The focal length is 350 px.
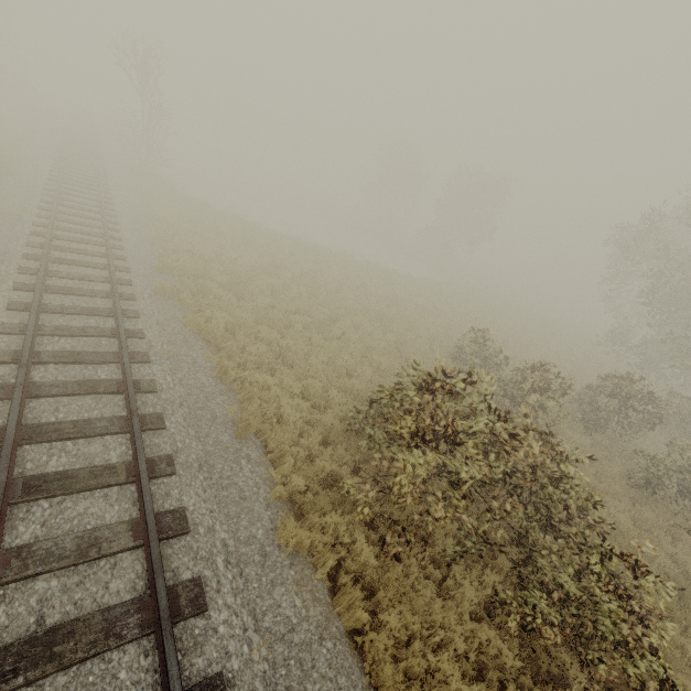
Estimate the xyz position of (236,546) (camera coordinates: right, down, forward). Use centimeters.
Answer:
(-158, 291, 514)

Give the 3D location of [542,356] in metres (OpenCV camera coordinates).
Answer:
(12.09, 0.67, 21.53)

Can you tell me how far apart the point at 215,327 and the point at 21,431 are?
17.5 ft

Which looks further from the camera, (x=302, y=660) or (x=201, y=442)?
(x=201, y=442)

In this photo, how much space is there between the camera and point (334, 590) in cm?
556

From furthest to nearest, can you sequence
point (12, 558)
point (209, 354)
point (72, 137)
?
point (72, 137) → point (209, 354) → point (12, 558)

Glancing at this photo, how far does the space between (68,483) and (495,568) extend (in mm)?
7300

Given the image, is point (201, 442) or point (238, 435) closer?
point (201, 442)

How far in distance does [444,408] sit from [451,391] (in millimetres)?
550

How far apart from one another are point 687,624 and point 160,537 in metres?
9.81

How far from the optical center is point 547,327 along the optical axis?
30649mm

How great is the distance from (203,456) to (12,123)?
34.3m

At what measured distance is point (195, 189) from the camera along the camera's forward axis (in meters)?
31.5

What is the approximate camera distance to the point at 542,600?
519 centimetres

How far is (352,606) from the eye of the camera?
203 inches

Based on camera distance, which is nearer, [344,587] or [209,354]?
[344,587]

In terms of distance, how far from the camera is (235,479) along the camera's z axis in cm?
610

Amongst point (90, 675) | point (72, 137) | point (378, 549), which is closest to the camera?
point (90, 675)

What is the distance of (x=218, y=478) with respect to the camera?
237 inches

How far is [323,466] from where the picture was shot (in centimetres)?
760
